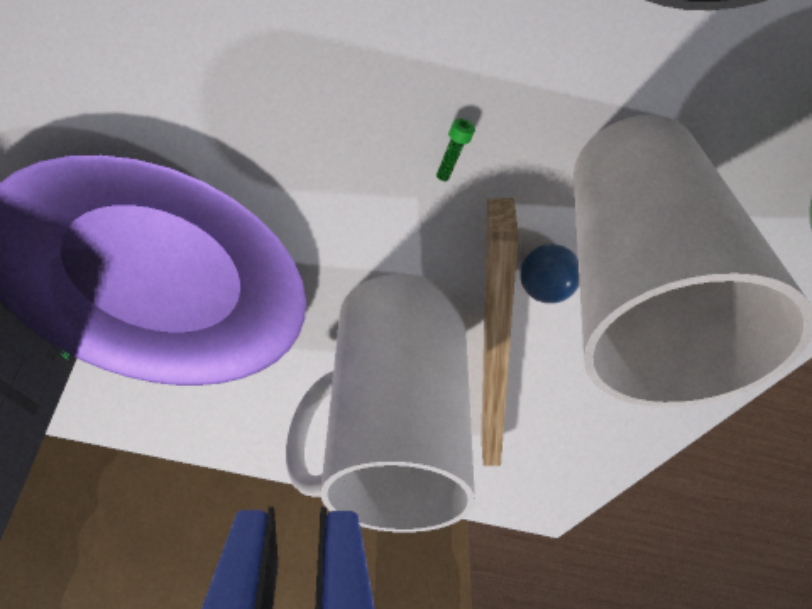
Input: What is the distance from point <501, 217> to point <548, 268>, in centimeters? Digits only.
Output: 3.2
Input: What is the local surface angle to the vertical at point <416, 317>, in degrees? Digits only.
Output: 0
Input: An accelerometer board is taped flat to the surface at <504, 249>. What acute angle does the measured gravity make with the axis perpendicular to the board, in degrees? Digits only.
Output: 0
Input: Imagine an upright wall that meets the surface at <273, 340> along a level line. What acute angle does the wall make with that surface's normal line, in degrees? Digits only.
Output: 15
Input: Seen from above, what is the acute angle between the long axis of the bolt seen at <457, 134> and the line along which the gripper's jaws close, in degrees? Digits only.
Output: 77
